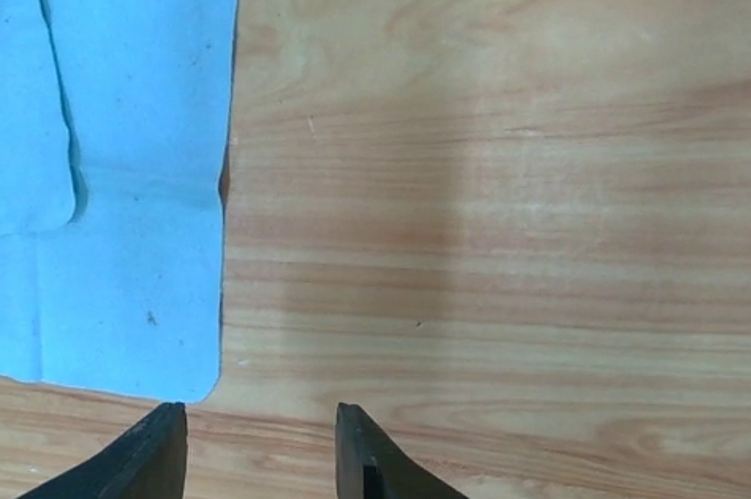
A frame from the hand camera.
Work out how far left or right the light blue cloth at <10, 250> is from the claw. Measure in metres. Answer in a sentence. It comes to 0.075 metres to the left.
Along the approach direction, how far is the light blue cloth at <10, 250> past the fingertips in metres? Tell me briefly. 0.065 metres forward.
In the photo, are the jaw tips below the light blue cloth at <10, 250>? Yes.
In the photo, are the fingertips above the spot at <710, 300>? No.
